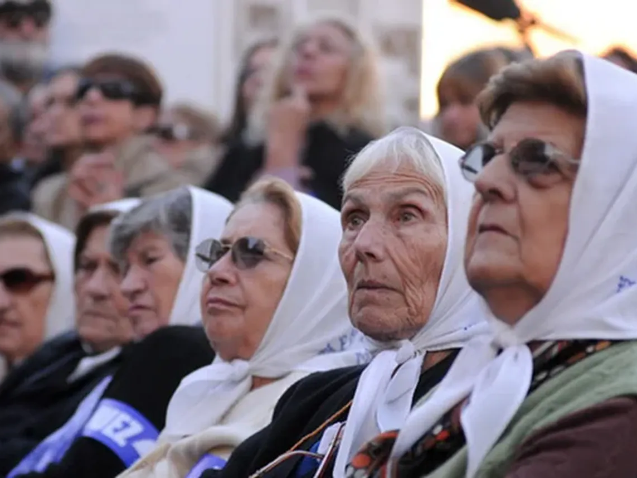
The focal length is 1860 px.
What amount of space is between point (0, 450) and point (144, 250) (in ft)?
3.28

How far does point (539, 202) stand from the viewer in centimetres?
345

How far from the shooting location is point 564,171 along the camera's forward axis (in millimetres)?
3458

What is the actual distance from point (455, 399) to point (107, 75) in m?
5.70

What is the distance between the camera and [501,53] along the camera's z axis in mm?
6857

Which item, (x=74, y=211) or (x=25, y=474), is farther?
(x=74, y=211)

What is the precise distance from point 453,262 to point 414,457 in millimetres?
826

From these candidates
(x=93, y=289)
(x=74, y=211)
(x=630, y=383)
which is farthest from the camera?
(x=74, y=211)

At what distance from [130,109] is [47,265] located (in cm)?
120

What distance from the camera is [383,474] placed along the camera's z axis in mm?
3677

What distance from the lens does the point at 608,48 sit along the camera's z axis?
25.8 ft

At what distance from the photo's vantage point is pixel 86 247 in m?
7.23

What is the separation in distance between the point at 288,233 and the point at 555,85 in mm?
1988

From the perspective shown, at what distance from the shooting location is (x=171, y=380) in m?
5.81

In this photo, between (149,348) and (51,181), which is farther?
(51,181)

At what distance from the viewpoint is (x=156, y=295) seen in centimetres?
631

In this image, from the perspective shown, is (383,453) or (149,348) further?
(149,348)

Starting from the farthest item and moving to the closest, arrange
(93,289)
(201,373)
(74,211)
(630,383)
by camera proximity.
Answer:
(74,211)
(93,289)
(201,373)
(630,383)

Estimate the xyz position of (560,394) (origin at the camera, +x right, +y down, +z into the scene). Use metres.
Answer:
(0.44, 0.28, 3.36)

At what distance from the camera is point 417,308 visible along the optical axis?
4.39 m

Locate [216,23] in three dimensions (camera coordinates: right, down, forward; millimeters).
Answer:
(-706, -1493, 12914)

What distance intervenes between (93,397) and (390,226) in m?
2.22

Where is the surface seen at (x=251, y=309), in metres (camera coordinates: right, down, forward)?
(-0.19, 0.20, 5.35)
